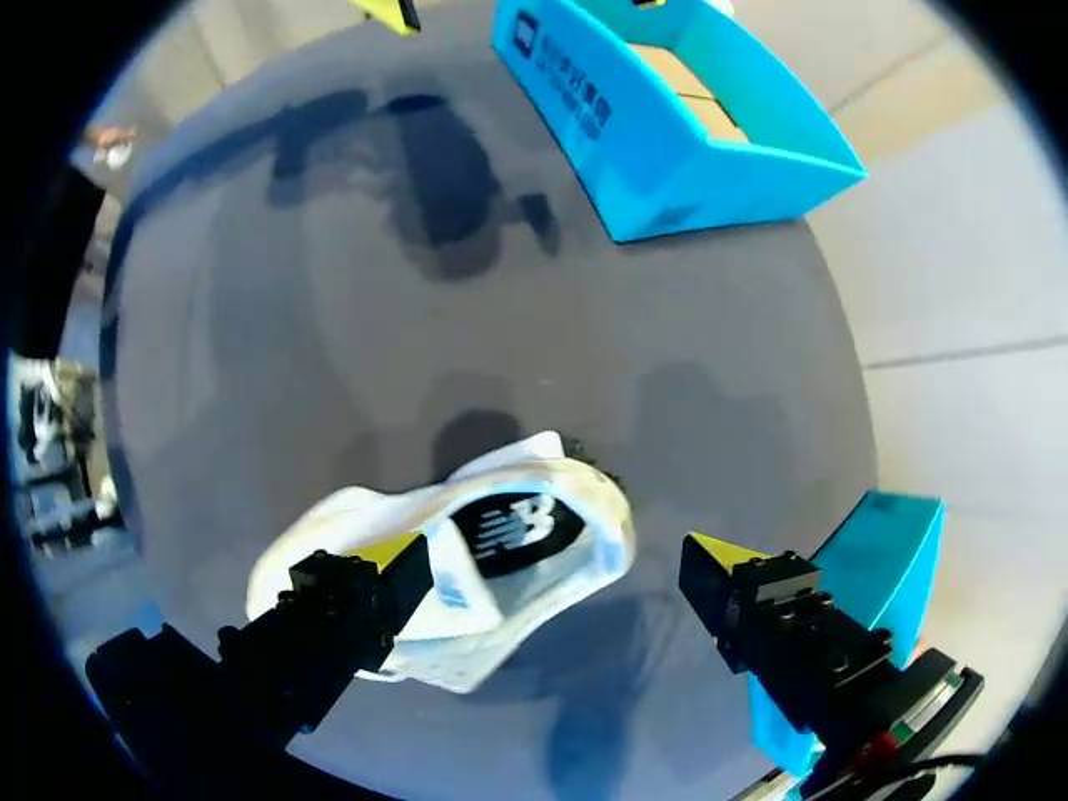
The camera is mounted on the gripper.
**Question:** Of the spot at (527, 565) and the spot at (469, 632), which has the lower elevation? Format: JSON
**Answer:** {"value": "spot at (527, 565)"}

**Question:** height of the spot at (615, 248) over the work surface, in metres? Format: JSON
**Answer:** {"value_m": 0.000}

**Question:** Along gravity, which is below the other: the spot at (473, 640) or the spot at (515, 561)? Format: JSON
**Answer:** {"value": "spot at (515, 561)"}

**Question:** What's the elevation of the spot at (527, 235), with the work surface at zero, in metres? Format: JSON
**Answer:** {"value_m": 0.000}

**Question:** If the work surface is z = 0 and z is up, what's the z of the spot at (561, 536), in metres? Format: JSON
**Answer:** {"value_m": 0.046}

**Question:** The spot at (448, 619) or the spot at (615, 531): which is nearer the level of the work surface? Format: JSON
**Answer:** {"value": "spot at (448, 619)"}

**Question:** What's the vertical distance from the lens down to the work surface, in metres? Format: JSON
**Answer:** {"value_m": 0.254}

